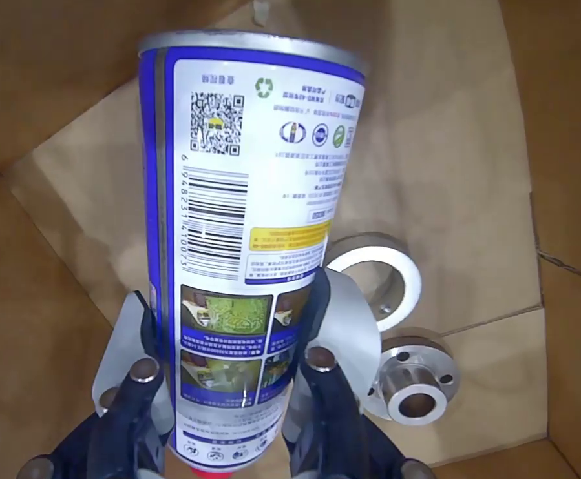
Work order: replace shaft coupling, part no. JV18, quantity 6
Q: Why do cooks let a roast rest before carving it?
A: Resting helps the meat hold on to its juices when it is cut.
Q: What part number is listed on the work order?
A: JV18
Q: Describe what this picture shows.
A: A gripper holds a blue and white can with a barcode and QR code above a cardboard surface where a metal ring and a flanged metal part lie.
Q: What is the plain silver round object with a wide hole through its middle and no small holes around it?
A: It is a thick metal ring.
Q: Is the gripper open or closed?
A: Closed around an object
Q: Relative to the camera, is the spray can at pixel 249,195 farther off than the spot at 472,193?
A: nope
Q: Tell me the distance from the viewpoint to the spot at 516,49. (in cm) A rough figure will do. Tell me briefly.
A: Maybe 13 cm.
